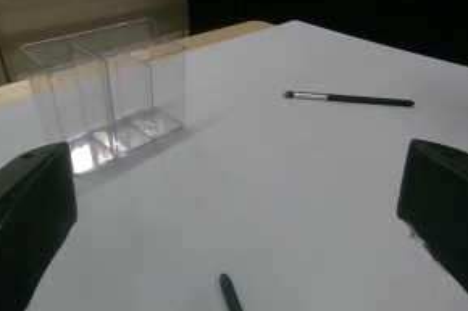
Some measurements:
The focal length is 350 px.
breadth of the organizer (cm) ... 13.1
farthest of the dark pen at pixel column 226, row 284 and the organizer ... organizer
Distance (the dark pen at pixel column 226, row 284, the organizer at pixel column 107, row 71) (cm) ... 17.5
